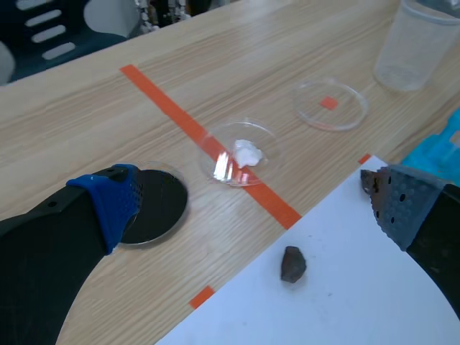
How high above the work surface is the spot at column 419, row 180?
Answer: 15.9 cm
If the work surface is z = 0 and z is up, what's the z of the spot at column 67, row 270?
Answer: 15.2 cm
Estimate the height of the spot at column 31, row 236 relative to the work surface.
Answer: 16.9 cm
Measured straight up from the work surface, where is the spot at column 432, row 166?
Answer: 1.8 cm
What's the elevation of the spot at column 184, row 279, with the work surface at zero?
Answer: 0.0 cm
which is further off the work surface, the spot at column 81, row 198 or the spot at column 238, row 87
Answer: the spot at column 81, row 198
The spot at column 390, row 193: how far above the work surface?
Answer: 14.6 cm
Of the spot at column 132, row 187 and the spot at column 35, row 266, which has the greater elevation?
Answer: the spot at column 35, row 266
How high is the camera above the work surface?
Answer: 22.8 cm
